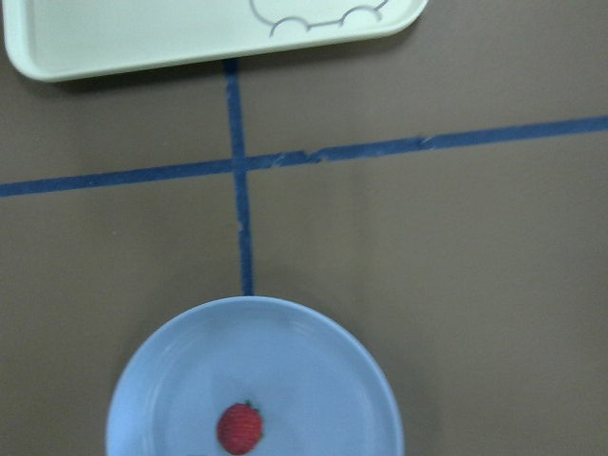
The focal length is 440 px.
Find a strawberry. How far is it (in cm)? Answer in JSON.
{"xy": [239, 425], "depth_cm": 30.3}
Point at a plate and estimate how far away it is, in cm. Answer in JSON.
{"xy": [269, 351], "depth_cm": 31.0}
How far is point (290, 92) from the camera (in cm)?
31.3
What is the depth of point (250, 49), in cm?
31.0
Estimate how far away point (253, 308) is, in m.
0.29
